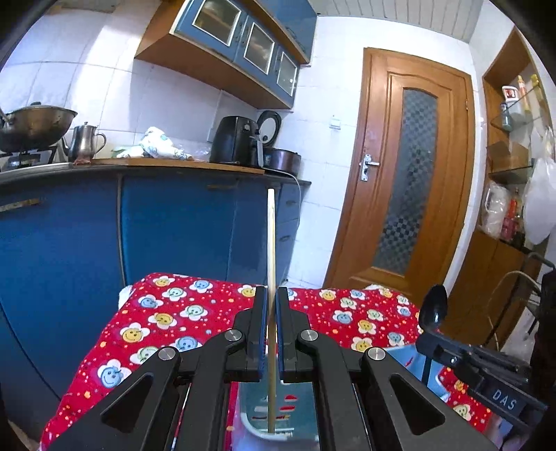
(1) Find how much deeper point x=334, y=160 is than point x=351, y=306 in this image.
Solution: 38.1 in, approximately.
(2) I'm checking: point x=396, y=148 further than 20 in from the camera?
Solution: yes
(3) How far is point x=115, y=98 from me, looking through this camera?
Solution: Point x=115, y=98 sits about 23.2 in away.
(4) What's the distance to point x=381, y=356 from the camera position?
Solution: That's 2.4 in.
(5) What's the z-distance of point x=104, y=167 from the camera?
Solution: It's about 13.0 in away.
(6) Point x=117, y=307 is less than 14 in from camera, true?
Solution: no
